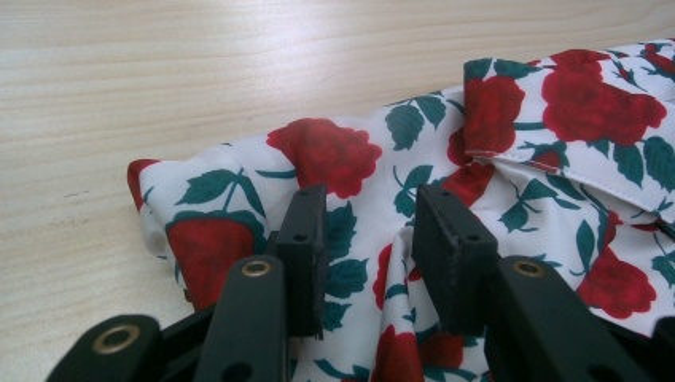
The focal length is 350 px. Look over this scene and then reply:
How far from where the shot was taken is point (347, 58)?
0.563ft

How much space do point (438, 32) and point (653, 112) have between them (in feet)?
0.356

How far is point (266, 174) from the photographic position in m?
0.100

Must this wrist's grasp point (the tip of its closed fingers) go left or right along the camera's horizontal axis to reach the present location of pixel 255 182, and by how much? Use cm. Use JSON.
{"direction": "left", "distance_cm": 3.3}

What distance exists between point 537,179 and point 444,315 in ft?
0.238

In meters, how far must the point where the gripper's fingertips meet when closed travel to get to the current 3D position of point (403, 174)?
0.021

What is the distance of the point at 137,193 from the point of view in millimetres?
92

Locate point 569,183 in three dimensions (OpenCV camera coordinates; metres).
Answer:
(0.084, -0.003, 0.124)

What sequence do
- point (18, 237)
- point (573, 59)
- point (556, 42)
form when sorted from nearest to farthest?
point (18, 237)
point (573, 59)
point (556, 42)

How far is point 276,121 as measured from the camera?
0.141 m

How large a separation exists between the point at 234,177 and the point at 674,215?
0.158 metres

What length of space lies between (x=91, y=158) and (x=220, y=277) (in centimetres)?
7.5

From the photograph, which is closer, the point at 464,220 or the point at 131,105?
the point at 464,220

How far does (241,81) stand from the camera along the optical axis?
0.151m

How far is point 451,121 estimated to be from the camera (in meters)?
0.134

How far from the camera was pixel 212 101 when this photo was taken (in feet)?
0.466

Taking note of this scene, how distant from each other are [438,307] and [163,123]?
117 mm

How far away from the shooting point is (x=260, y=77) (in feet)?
0.506

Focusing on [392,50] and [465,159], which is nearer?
[465,159]

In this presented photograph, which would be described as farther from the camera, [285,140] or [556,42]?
[556,42]

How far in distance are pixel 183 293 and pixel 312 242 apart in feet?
0.125

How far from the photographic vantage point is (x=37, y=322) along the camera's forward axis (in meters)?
0.090

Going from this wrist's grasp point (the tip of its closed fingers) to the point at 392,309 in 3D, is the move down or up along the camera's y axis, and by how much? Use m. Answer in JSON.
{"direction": "down", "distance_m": 0.022}

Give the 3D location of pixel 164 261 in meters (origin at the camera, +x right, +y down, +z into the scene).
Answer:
(-0.047, 0.019, 0.093)

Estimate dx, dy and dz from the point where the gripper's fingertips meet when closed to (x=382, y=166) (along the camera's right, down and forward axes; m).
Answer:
(0.006, -0.016, 0.004)

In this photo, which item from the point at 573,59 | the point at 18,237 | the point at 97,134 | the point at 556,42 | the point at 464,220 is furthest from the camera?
the point at 556,42

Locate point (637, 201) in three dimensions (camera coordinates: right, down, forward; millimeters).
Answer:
(108, 4, 124)
